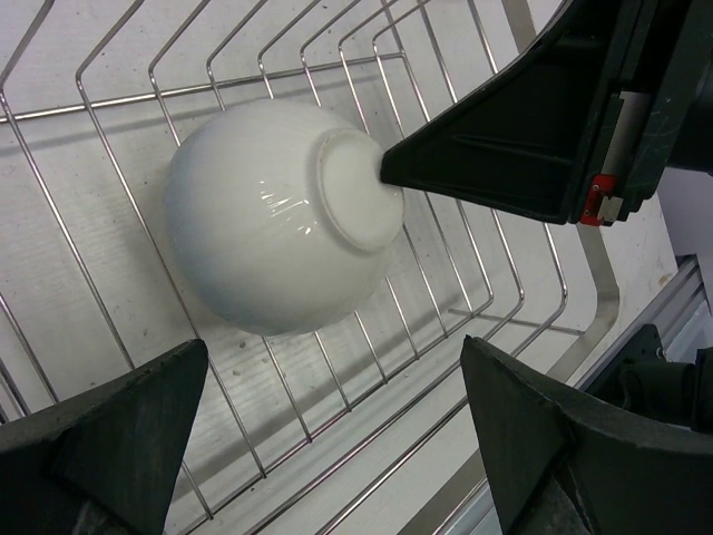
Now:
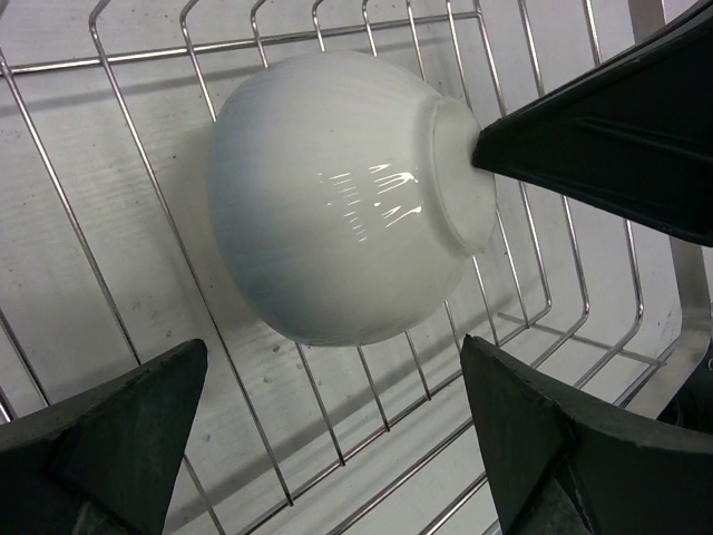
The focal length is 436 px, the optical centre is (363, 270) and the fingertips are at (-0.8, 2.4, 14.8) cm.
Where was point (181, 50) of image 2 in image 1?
[149, 96]
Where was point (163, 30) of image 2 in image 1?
[132, 81]
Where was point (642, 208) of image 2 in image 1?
[518, 203]
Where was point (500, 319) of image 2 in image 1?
[451, 314]
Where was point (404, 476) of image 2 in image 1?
[364, 445]
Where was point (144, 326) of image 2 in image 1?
[125, 326]
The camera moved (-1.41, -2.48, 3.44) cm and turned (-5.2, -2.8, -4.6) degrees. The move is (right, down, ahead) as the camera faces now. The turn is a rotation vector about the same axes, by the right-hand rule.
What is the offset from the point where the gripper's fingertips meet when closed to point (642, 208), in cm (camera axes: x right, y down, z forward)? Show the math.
Match in image 1: (518, 203)
Lens distortion: small
With the camera's turn undone = (518, 203) rotated by (5.2, 2.8, 4.6) degrees = (552, 174)
Parallax in x = 552 - 642 = -90 px
Pixels from centre = 552 - 363 = 189 px
Depth = (focal length * move right - pixels from centre * move ahead) / parallax = (436 * (-1.41) - 189 * 3.44) / (-90) = (-614.76 - 650.16) / (-90) = -1264.92 / (-90) = 14.1 cm
Right of the camera = (x - centre x) * depth / focal length = (642 - 363) * 14.1 / 436 = 9.0 cm
Down from the camera = (y - centre y) * depth / focal length = (208 - 270) * 14.1 / 436 = -2.0 cm
Offset = (right, down, depth) - fingertips = (9.0, -2.0, 14.1) - (-0.8, 2.4, 14.8) = (9.8, -4.4, -0.7) cm
Between the fingers? no
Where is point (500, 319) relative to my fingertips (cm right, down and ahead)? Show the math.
Match in image 1: (451, 314)
Lens distortion: small
With the camera's turn undone = (451, 314) rotated by (5.2, 2.8, 4.6) degrees = (471, 282)
Parallax in y = 282 - 319 = -37 px
Pixels from centre = 282 - 270 = 12 px
Depth = (focal length * move down - pixels from centre * move ahead) / parallax = (436 * (-2.48) - 12 * 3.44) / (-37) = (-1081.28 - 41.28) / (-37) = -1122.56 / (-37) = 30.3 cm
Right of the camera = (x - centre x) * depth / focal length = (500 - 363) * 30.3 / 436 = 9.5 cm
Down from the camera = (y - centre y) * depth / focal length = (319 - 270) * 30.3 / 436 = 3.4 cm
Offset = (right, down, depth) - fingertips = (9.5, 3.4, 30.3) - (-0.8, 2.4, 14.8) = (10.3, 1.0, 15.5) cm
Between the fingers? no
